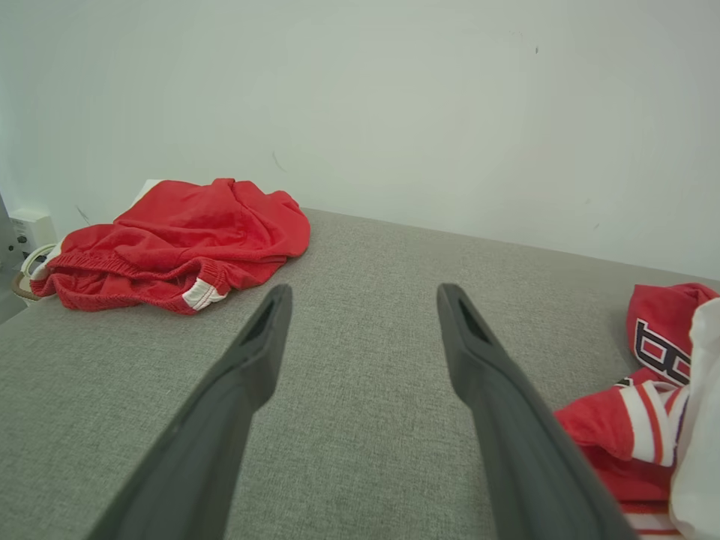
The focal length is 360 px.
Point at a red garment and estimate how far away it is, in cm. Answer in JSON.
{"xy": [124, 268], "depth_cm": 31.2}
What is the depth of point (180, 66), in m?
0.614
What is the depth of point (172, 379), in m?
0.234
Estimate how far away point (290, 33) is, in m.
0.567
